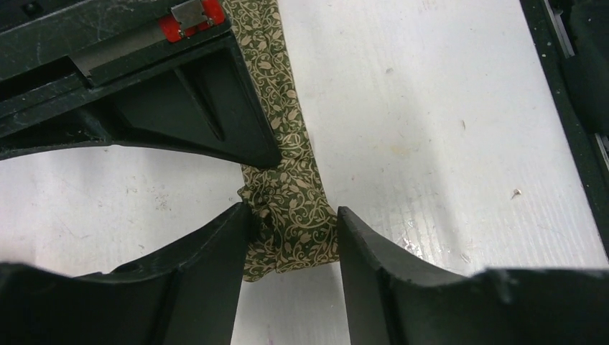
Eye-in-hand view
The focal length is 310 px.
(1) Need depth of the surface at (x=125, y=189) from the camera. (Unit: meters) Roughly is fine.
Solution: 0.20 m
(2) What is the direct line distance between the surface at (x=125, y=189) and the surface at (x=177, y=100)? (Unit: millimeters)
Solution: 108 mm
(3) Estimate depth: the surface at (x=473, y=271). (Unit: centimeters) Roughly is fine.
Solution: 18 cm
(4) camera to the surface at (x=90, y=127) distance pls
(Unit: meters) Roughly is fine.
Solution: 0.12 m
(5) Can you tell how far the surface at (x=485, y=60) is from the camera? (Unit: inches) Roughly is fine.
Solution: 8 in
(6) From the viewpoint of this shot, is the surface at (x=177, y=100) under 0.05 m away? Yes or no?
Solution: no
